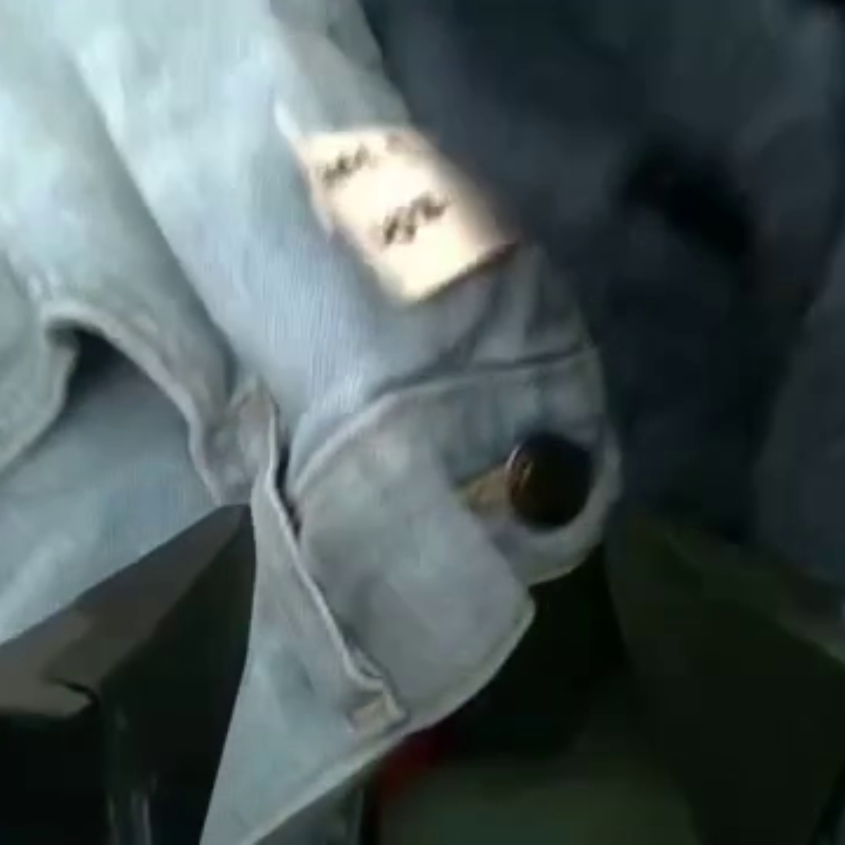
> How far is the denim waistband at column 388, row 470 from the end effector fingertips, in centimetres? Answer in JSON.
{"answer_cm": 1.4}
